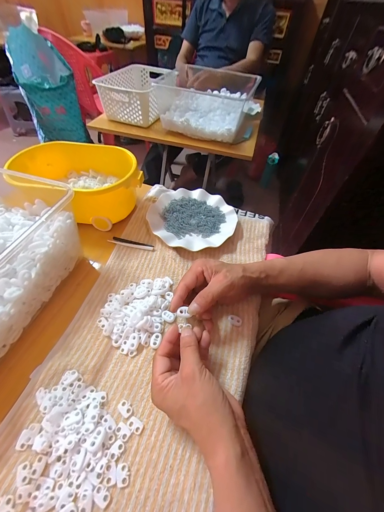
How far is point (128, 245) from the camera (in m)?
0.426
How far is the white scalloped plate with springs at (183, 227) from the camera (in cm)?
47.1
